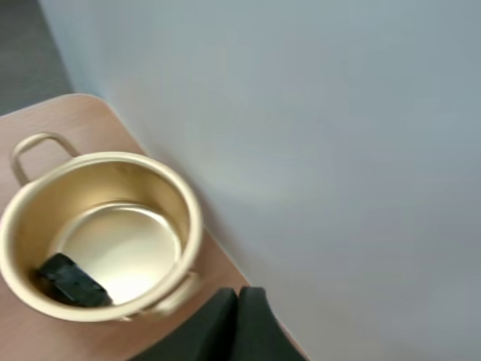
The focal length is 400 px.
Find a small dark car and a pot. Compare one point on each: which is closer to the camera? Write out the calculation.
Small dark car: pixel (73, 281), depth ≈ 32.6 cm
Pot: pixel (99, 237), depth ≈ 41.3 cm
Depths: 32.6 < 41.3
Answer: small dark car
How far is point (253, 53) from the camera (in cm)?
21.3
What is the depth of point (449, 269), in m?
0.177
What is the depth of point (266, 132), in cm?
24.4
